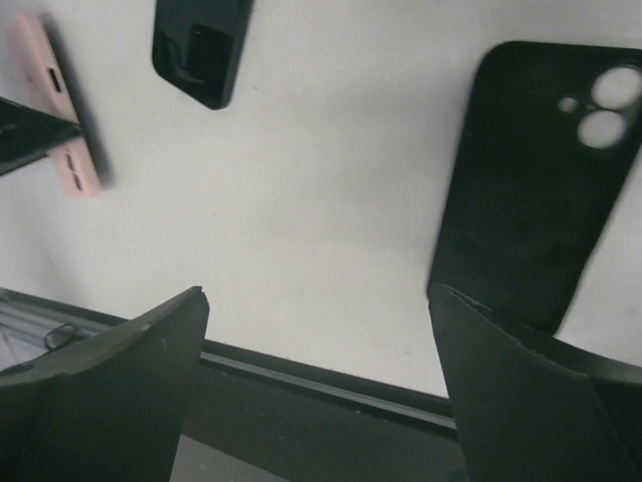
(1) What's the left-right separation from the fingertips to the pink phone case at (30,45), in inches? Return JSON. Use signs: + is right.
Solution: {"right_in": -9.1}
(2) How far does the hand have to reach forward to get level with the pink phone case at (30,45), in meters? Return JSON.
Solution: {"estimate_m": 0.239}
